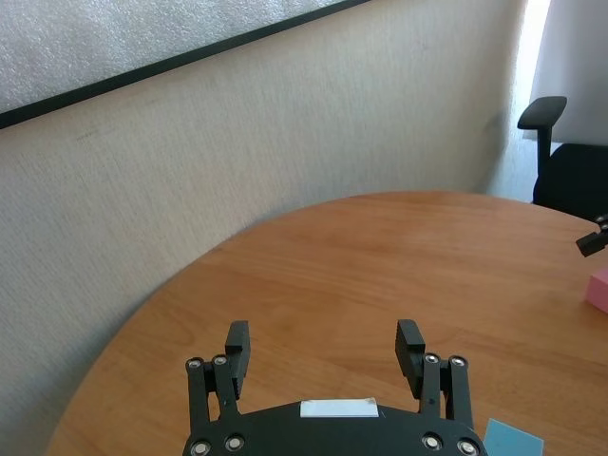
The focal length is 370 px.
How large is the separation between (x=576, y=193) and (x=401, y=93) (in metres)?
0.64

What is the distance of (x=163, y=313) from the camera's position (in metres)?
0.44

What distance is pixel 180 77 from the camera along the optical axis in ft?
1.43

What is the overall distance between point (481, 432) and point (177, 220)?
1.305 feet

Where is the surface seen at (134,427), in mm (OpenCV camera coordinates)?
(-145, 172, 324)

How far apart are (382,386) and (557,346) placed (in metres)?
0.14

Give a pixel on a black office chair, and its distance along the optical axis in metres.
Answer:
[560,161], 1.134 metres

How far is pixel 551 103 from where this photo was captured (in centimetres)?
108.4

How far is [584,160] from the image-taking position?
43.89 inches

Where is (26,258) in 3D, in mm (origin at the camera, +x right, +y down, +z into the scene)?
(-281, 28, 379)

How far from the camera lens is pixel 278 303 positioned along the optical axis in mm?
413

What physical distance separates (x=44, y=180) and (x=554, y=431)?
1.584 ft

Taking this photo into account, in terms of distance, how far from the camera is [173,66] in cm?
40.2

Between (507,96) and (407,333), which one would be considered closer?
(407,333)

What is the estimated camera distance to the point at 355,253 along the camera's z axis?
0.45 meters

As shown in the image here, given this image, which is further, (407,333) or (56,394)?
(56,394)

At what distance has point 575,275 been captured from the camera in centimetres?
35.1

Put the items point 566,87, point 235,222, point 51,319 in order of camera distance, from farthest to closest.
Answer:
point 566,87 > point 235,222 > point 51,319
